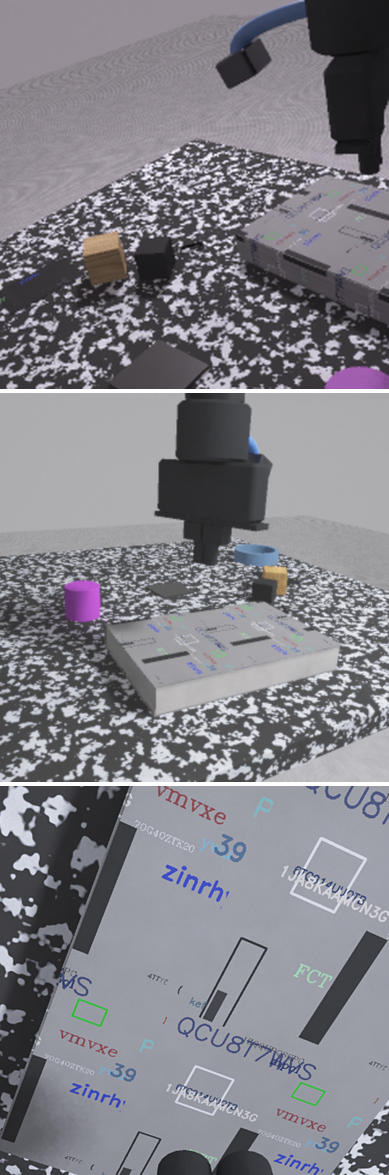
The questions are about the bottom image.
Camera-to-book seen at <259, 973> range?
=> Roughly 17.9 cm
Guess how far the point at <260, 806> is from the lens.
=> Roughly 15.4 cm
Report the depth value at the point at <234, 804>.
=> Roughly 15.3 cm
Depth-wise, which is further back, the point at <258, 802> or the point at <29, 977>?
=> The point at <29, 977>
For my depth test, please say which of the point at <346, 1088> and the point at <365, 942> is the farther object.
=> The point at <346, 1088>
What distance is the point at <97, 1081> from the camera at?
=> Roughly 19.4 cm
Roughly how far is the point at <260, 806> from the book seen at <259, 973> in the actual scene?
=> Roughly 6.0 cm
